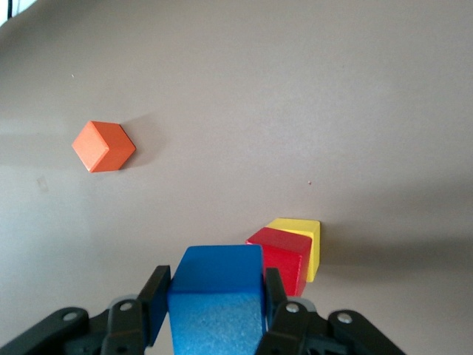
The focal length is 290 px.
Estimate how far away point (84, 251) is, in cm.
46.9
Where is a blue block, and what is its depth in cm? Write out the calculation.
Location: (216, 295)
Endpoints: (168, 301), (263, 299)
Size in the image = √((263 − 168)² + (301 − 299)²) = 95 px
Physical size ≈ 4.6 cm
Depth = focal length × physical size ÷ size in the image = 290 × 4.6 ÷ 95 = 14.0 cm
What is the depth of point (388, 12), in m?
0.269
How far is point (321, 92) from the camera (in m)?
0.299
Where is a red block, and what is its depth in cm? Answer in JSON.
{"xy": [286, 251], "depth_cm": 22.6}
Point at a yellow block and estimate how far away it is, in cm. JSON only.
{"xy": [304, 227], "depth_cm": 28.6}
